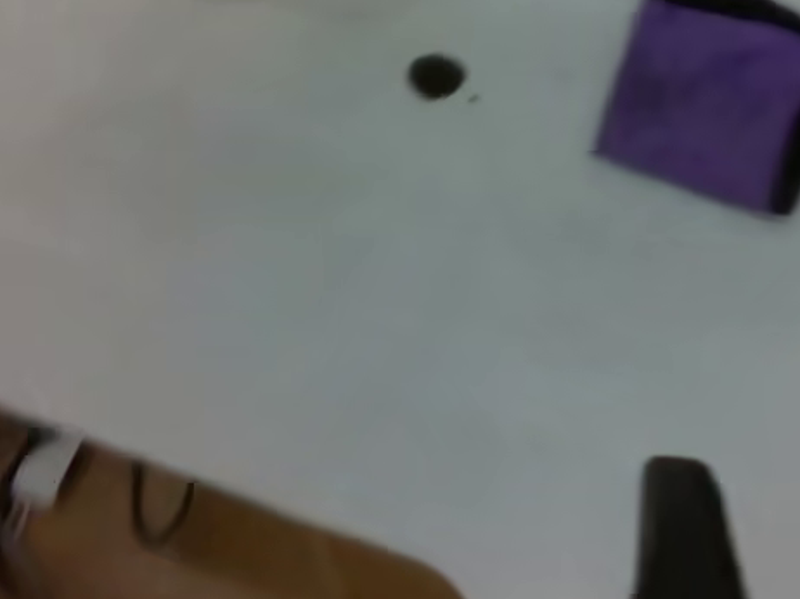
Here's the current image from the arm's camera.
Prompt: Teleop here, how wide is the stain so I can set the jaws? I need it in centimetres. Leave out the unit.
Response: 3.3

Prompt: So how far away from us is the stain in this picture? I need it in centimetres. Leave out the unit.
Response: 59.5

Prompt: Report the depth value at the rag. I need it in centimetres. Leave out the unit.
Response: 55.8

